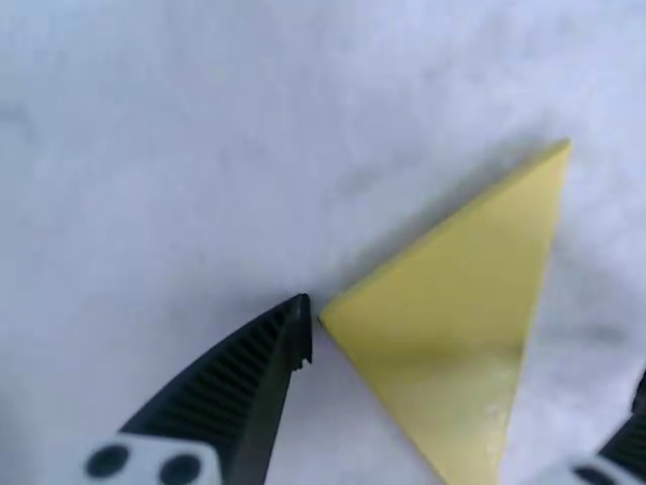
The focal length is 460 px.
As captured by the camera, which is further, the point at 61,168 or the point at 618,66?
the point at 61,168

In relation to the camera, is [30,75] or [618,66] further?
[30,75]

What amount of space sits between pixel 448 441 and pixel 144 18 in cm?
14.8

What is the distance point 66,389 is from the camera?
0.153 m

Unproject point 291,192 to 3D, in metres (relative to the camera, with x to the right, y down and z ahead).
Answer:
(-0.008, -0.012, 0.131)

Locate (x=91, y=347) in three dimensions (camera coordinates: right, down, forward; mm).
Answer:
(-73, 36, 149)

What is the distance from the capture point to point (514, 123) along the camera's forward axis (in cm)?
11.9

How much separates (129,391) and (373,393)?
7.8 centimetres

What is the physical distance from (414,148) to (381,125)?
11mm

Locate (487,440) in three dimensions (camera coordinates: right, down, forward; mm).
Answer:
(49, 59, 133)

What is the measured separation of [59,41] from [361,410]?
0.142 m

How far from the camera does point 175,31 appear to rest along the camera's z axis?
12.8 centimetres

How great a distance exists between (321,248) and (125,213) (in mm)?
61

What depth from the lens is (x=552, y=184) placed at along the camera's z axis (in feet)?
0.387

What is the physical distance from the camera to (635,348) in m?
0.122

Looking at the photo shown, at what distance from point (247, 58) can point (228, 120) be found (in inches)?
0.69

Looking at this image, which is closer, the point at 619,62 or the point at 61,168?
the point at 619,62

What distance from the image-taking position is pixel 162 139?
13.4 centimetres

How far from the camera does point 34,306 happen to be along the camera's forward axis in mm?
150

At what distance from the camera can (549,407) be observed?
5.08 inches

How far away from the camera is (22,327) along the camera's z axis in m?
0.152
